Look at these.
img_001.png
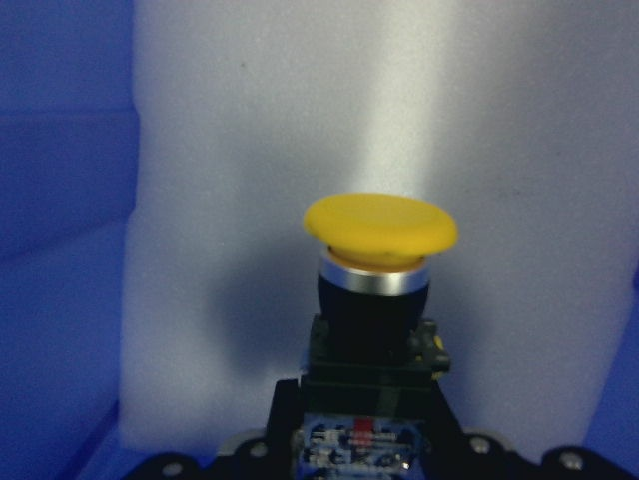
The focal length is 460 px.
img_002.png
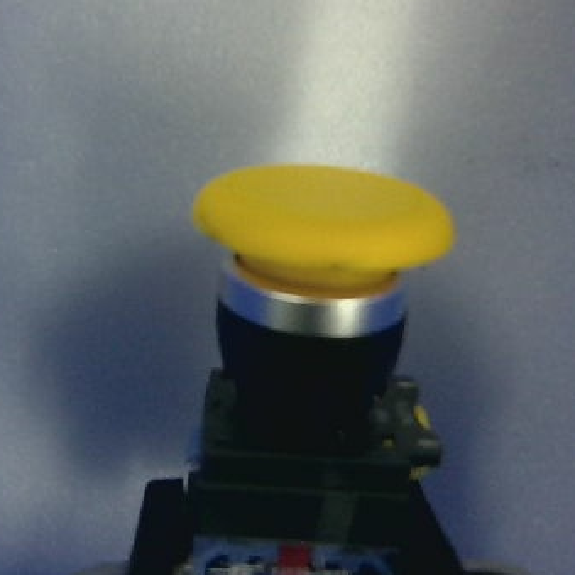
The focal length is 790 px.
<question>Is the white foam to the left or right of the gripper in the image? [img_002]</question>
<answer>right</answer>
